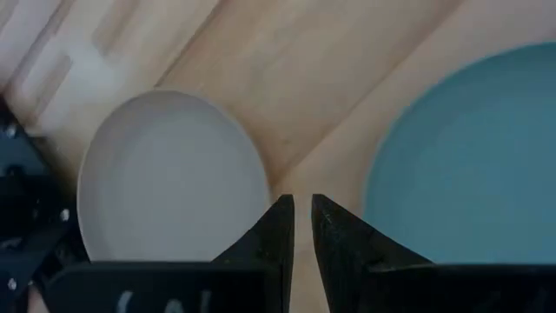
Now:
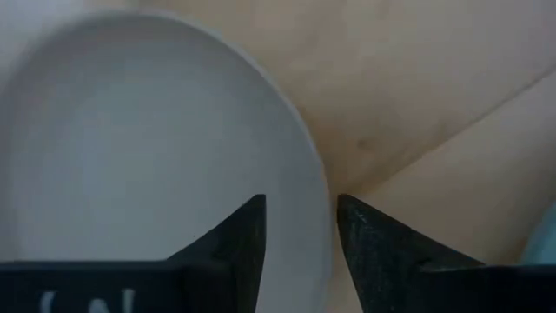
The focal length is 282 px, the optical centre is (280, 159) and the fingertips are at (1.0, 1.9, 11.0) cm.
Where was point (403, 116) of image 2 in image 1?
[304, 123]
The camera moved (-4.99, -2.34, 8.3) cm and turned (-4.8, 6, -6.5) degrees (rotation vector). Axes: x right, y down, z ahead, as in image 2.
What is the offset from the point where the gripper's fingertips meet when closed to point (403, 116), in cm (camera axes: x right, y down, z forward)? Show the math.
Match in image 1: (304, 123)
Lens distortion: small
Corrected for the turn = (304, 123) rotated by (4.8, -6, 6.5) degrees = (280, 100)
Shift in x = 280 - 403 = -123 px
Pixels from centre = 280 - 280 = 0 px
Depth = (focal length * move right - pixels from centre * move ahead) / shift = (282 * (-4.99) - 0 * 8.3) / (-123) = (-1407.18 - 0) / (-123) = -1407.18 / (-123) = 11.4 cm
Right of the camera = (x - centre x) * depth / focal length = (403 - 280) * 11.4 / 282 = 5.0 cm
Down from the camera = (y - centre y) * depth / focal length = (116 - 159) * 11.4 / 282 = -1.7 cm
Offset = (right, down, depth) - fingertips = (5.0, -1.7, 11.4) - (1.0, 1.9, 11.0) = (4.0, -3.6, 0.4) cm
Is that point where the fingertips would close? no
